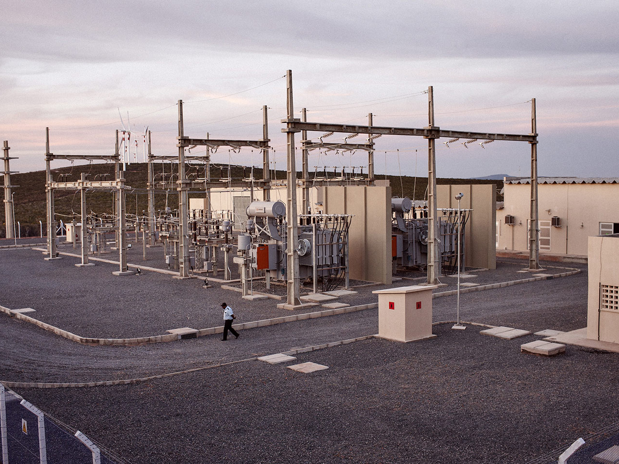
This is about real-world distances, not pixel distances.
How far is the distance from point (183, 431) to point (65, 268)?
22364 millimetres

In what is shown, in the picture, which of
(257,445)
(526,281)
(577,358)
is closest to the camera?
(257,445)

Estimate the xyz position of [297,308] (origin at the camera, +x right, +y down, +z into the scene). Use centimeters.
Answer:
(-37, 229, 1768)

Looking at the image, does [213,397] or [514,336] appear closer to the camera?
[213,397]

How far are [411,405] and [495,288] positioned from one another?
12.9m

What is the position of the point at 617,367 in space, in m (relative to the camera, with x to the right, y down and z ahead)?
(5.92, 2.60, 11.46)

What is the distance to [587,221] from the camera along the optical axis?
28961 mm

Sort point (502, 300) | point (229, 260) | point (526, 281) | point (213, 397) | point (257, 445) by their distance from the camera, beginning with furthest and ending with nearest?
point (229, 260)
point (526, 281)
point (502, 300)
point (213, 397)
point (257, 445)

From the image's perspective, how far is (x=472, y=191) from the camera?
2642 cm

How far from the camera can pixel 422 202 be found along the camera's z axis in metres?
33.6

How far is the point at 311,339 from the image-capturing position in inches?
550

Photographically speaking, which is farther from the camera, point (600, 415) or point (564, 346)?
point (564, 346)

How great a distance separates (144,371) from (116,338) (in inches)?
117

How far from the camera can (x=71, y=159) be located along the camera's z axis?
32236 mm

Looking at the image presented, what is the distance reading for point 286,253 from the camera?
65.7 ft

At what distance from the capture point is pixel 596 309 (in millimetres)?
13237

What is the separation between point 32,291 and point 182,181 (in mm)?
6955

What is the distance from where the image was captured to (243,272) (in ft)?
64.2

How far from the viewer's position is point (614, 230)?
2755cm

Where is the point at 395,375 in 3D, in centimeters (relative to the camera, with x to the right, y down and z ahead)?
(160, 267, 1103)

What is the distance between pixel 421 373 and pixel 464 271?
14832mm

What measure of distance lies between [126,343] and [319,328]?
15.8 ft

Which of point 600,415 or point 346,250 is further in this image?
point 346,250
